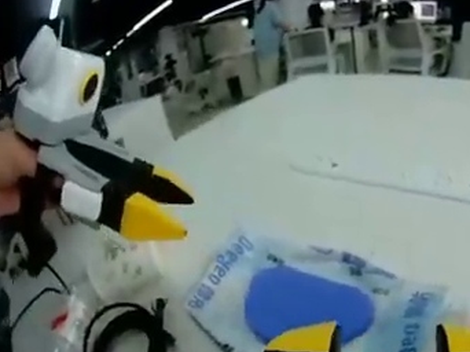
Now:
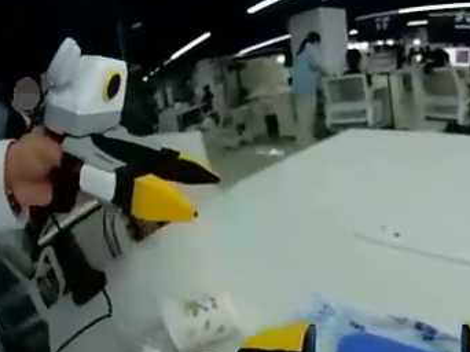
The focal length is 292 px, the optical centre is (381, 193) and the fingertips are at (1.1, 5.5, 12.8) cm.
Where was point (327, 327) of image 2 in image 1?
[242, 263]
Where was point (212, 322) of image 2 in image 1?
[130, 264]
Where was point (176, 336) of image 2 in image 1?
[96, 281]
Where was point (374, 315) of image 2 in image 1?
[297, 247]
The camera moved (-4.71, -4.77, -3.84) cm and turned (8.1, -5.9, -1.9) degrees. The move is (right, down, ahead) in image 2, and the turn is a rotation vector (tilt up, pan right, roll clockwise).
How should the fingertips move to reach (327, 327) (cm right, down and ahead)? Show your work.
Same point in image 1: (242, 263)
Lens distortion: too large to triangulate
Depth by eye ≈ 28.5 cm
Right of the camera ≈ -5.7 cm
Down from the camera ≈ 14.4 cm
Offset = (right, down, depth) - fingertips = (-5.7, 14.4, 28.5) - (1.1, 5.5, 12.8) = (-6.8, 8.9, 15.7) cm
Would the fingertips close on that exact spot? no
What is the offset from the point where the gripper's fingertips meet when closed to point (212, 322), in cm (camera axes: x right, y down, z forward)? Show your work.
Same point in image 1: (130, 264)
Lens distortion: too large to triangulate
Depth by eye ≈ 25.6 cm
Right of the camera ≈ -18.4 cm
Down from the camera ≈ 14.0 cm
Offset = (right, down, depth) - fingertips = (-18.4, 14.0, 25.6) - (1.1, 5.5, 12.8) = (-19.5, 8.5, 12.8) cm
Would the fingertips close on that exact spot? no
